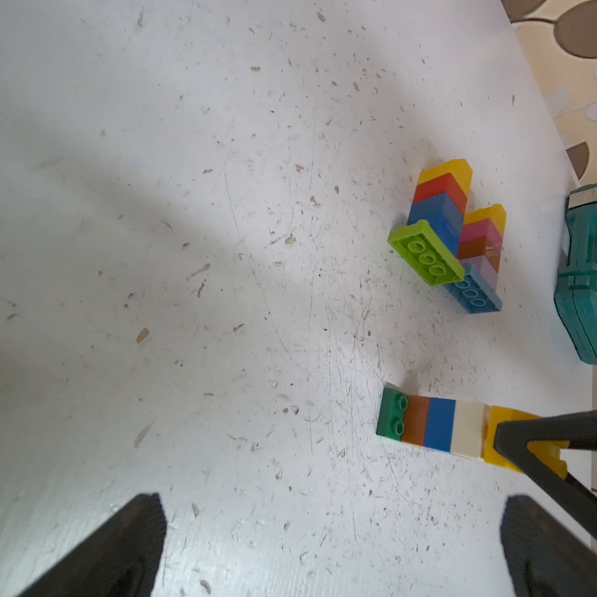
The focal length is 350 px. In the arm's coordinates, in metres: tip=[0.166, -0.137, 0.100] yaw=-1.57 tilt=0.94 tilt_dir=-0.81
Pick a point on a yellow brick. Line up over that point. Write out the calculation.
Yellow brick: at (456, 167)
Going straight down, the gripper lands at: (191, 452)
Error right in the image ≈ 0.192 m
Error up in the image ≈ 0.186 m
Image right, in the arm's axes = (cos(yaw), sin(yaw)) = (cos(-1.57), sin(-1.57)) = (0.001, -1.000)
Image up, in the arm's axes = (-sin(yaw), cos(yaw)) = (1.000, 0.001)
Move = error right × image right + error up × image up = 0.192 × (0.001, -1.000) + 0.186 × (1.000, 0.001) = (0.186, -0.192) m
Target = tip + move = (0.166, -0.137) + (0.186, -0.192) = (0.352, -0.329) m
Distance to move = √(0.186² + (-0.192)²) = 0.267 m
Lined up before the move (within 0.02 m)? 0.267 ≥ 0.02, so no
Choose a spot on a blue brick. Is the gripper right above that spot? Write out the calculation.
Blue brick: at (441, 408)
Going straight down, the gripper lands at: (191, 452)
Error right in the image ≈ 0.141 m
Error up in the image ≈ 0.010 m
Image right, in the arm's axes = (cos(yaw), sin(yaw)) = (cos(-1.57), sin(-1.57)) = (0.001, -1.000)
Image up, in the arm's axes = (-sin(yaw), cos(yaw)) = (1.000, 0.001)
Move = error right × image right + error up × image up = 0.141 × (0.001, -1.000) + 0.010 × (1.000, 0.001) = (0.010, -0.141) m
Target = tip + move = (0.166, -0.137) + (0.010, -0.141) = (0.176, -0.278) m
Distance to move = √(0.010² + (-0.141)²) = 0.141 m
Lined up (within 0.02 m)? 0.141 ≥ 0.02, so no
